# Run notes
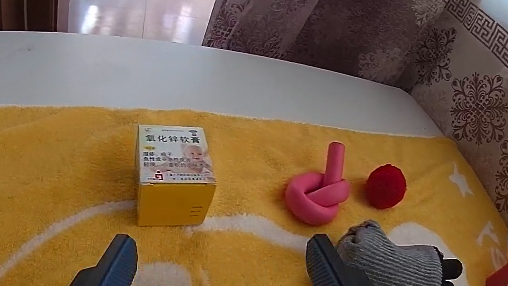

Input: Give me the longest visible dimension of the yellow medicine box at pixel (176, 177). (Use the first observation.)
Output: My estimate is 64 mm.
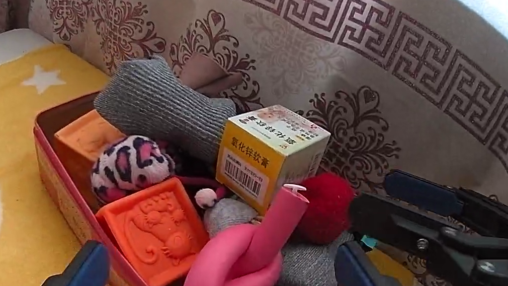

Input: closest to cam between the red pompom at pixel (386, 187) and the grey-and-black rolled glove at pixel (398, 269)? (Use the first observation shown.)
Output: Closer: the grey-and-black rolled glove
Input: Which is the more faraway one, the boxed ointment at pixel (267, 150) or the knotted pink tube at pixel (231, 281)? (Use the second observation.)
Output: The boxed ointment is farther.
